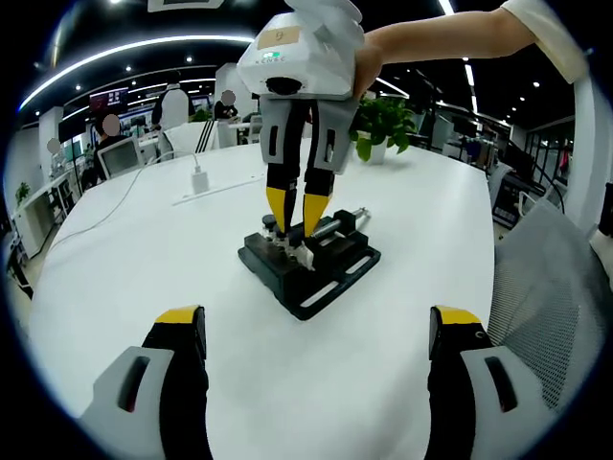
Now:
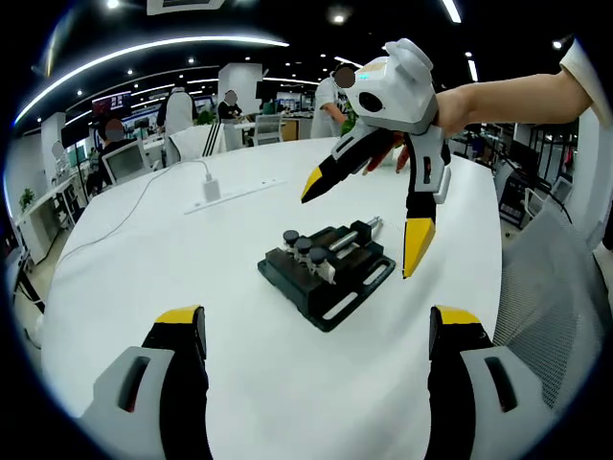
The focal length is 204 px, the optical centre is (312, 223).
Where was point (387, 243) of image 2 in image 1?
[373, 235]
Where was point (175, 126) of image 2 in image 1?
[171, 123]
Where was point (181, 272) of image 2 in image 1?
[163, 258]
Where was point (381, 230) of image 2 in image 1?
[367, 222]
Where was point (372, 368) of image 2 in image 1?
[351, 361]
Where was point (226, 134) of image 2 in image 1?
[220, 132]
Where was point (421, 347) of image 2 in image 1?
[407, 340]
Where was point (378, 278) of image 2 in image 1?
[362, 268]
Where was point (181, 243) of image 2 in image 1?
[166, 232]
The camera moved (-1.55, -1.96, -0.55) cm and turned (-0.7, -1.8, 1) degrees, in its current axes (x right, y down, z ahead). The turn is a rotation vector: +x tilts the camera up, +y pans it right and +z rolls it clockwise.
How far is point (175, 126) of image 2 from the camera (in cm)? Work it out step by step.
In image 1: (171, 123)
Lens distortion: too large to triangulate
Estimated depth ≈ 157.5 cm
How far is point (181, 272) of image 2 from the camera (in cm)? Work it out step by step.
In image 1: (163, 258)
Lens distortion: too large to triangulate
Estimated depth ≈ 24.3 cm
